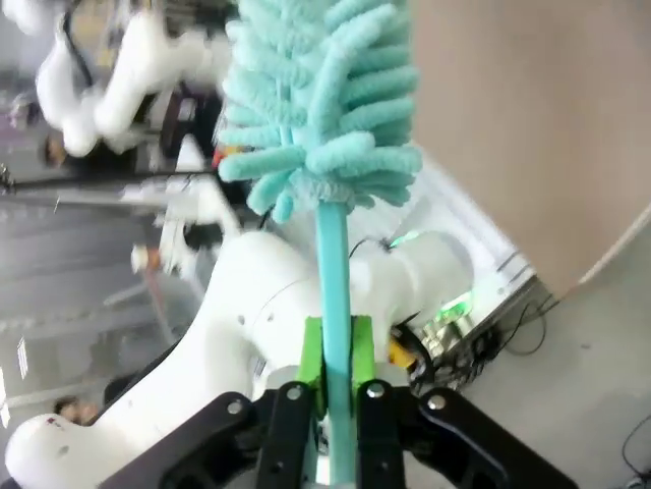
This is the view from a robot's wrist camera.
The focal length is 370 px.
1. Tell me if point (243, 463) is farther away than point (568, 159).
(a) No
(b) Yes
(a) No
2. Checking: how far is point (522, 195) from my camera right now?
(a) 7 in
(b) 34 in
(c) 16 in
(c) 16 in
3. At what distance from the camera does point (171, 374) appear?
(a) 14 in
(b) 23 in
(a) 14 in
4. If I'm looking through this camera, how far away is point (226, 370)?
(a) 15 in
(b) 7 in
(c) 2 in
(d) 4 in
(a) 15 in
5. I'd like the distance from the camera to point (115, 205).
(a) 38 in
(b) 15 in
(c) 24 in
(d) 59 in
(a) 38 in
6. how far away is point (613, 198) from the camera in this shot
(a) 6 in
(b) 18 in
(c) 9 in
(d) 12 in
(d) 12 in
